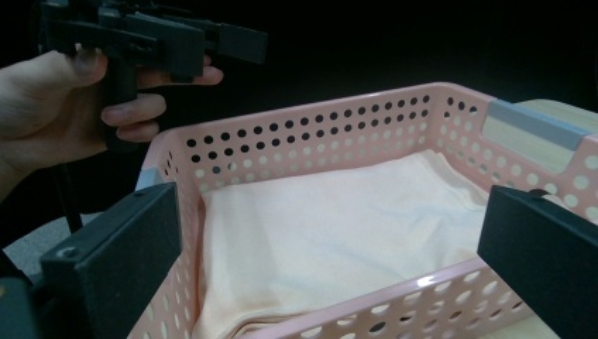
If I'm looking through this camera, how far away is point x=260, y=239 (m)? That's 0.240m.
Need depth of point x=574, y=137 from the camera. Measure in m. Roughly 0.212m.
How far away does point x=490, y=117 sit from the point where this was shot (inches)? Estimated at 11.4in.
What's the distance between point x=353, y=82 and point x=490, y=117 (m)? About 0.717m, straight-line.
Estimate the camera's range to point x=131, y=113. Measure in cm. I'd estimate 22.4cm.
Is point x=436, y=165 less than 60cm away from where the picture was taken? Yes
